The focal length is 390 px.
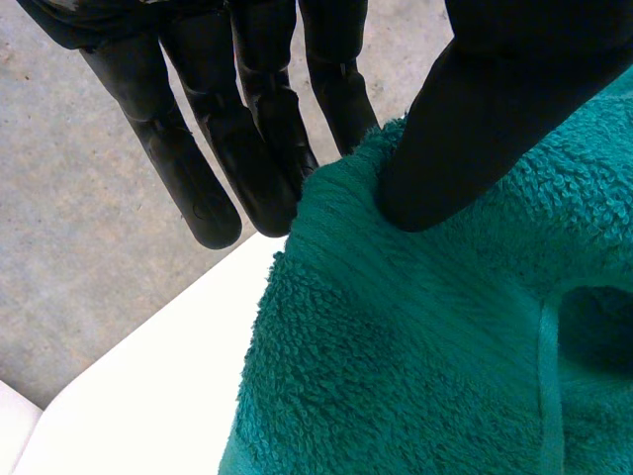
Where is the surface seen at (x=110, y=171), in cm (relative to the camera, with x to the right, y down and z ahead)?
(-31.5, -10.5, 58.7)

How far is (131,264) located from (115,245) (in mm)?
38

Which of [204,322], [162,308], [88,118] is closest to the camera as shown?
[204,322]

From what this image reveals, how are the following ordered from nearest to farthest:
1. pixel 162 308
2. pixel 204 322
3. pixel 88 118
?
1. pixel 204 322
2. pixel 88 118
3. pixel 162 308

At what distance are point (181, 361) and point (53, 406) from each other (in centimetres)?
30.2

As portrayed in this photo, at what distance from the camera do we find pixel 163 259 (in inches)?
25.21

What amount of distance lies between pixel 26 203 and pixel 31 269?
9.9 cm

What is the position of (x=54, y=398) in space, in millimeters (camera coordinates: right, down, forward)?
(-414, 248, 606)

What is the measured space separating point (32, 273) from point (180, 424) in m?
0.407

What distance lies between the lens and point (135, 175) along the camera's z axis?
0.601 m

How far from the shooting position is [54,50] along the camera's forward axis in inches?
21.03

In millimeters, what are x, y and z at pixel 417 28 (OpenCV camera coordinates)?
(190, -402, 728)

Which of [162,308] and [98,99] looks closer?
[98,99]

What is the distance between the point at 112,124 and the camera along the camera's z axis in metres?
0.576

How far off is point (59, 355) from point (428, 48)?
84.3cm

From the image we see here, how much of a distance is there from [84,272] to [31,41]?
331 mm

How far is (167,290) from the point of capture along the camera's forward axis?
651mm

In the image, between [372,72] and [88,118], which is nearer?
[88,118]

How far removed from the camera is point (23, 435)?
527mm

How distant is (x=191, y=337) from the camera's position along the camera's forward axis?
1.533 feet

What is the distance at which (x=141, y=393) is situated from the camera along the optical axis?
0.423 meters

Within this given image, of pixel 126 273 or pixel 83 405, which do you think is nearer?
pixel 83 405

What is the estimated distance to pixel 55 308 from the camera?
1.950 feet
